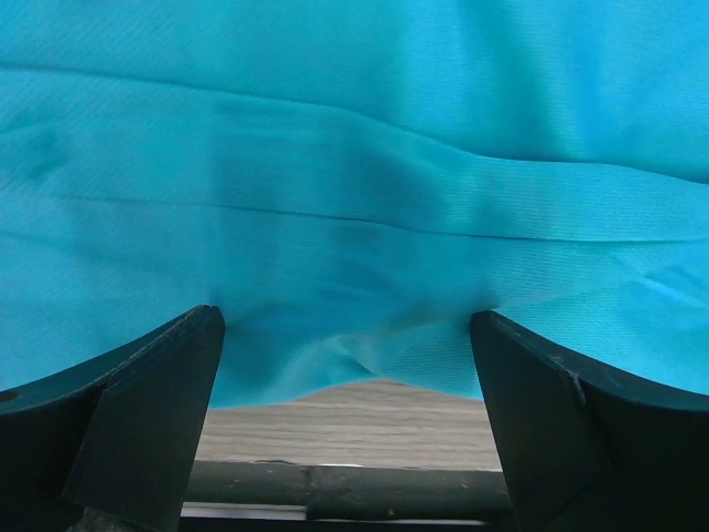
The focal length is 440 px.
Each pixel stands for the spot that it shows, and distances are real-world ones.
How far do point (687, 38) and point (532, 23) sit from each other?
4.8cm

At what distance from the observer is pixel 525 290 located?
15.0 cm

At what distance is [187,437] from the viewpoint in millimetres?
120

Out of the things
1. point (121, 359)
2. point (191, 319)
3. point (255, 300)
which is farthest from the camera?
point (255, 300)

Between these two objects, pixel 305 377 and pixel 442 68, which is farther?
pixel 305 377

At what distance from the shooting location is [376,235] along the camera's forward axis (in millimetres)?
148

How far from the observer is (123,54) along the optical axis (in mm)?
130

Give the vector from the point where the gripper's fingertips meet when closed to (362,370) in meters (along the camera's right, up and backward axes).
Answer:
(0.006, -0.021, -0.016)

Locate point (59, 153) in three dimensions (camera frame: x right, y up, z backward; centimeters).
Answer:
(-9.5, 3.7, -13.8)

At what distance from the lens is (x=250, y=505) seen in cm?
20.4

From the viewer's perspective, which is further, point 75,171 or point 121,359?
point 75,171

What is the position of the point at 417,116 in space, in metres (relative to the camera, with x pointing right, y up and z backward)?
(0.020, 0.049, -0.139)

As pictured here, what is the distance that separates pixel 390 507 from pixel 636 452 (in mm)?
166

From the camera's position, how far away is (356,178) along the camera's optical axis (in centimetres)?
14.3

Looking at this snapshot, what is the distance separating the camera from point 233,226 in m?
0.15

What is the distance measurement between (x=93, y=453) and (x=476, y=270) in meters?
0.12

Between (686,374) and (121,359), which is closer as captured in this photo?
(121,359)

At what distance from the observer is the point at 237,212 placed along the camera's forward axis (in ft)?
0.48

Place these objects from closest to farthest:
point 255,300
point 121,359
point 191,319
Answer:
point 121,359 → point 191,319 → point 255,300

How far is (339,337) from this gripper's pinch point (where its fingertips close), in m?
0.01

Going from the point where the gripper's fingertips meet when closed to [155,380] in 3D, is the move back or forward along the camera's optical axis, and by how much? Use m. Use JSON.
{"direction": "back", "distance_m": 0.049}

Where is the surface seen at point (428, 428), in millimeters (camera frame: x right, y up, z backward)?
(29, -64, -175)

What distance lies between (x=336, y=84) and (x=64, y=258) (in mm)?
107

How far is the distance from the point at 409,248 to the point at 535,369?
0.203 feet

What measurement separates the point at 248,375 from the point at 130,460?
0.07 m

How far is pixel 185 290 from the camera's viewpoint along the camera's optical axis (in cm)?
15.0

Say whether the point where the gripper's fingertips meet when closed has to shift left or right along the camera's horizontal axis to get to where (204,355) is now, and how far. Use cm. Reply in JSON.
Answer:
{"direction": "left", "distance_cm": 4.3}
